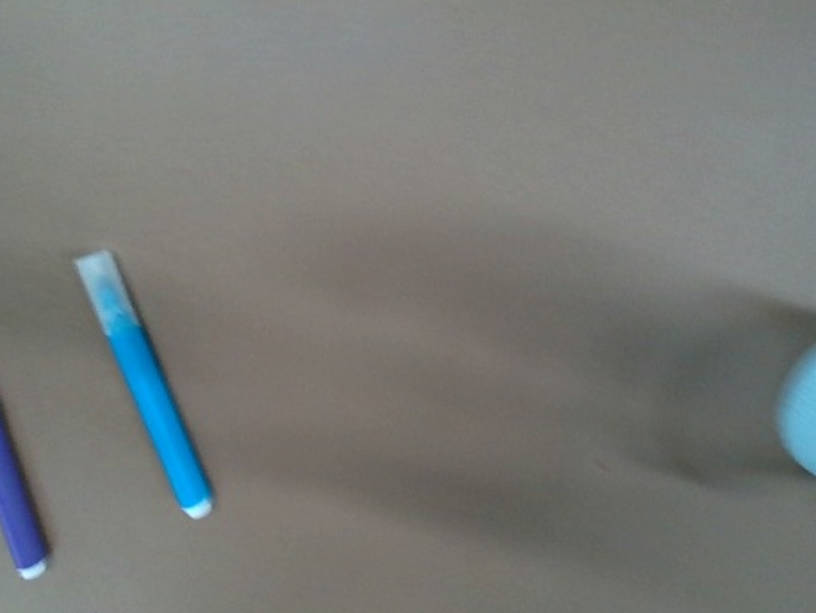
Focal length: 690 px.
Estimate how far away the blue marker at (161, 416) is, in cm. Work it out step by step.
True size ≈ 13.4 cm
Endpoints: (91, 255), (204, 516)
Size in pixels = √((204 − 91)² + (516 − 255)²) = 284 px
Depth = focal length × true size / size in pixels = 690 × 13.4 / 284 = 32.6 cm
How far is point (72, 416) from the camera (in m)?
0.332
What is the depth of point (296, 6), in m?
0.260
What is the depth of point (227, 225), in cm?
29.3
